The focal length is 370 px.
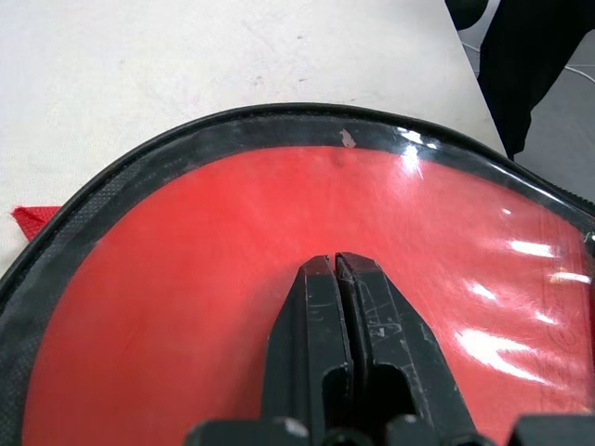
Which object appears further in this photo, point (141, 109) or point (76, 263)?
point (141, 109)

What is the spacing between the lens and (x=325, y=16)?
21.2cm

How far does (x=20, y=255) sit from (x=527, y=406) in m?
0.142

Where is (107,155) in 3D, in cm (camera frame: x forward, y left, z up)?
(14.9, 7.8, 2.8)

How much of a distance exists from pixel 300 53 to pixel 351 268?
14.8 cm

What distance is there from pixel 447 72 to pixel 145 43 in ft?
0.529

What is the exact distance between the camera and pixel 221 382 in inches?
3.58

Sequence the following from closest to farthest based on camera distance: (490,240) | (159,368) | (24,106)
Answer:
(159,368) < (490,240) < (24,106)

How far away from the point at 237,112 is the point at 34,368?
3.86 inches

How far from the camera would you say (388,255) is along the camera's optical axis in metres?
0.118

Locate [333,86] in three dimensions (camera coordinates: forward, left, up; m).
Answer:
(0.182, -0.018, 0.069)

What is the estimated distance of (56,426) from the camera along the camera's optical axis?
3.24 inches

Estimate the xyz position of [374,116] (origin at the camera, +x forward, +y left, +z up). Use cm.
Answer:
(14.2, -3.0, 4.2)

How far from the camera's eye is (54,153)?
146 mm

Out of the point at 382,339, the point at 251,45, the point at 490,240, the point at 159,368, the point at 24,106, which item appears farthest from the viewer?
the point at 251,45

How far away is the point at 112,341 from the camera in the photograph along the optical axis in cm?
9.4

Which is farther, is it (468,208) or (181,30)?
(181,30)

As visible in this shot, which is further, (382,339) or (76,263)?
(76,263)

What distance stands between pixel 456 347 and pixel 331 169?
7.0 cm

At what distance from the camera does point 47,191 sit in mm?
137

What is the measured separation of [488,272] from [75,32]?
23.2cm

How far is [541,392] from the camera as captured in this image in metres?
0.098

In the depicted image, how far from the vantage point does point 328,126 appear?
0.141m
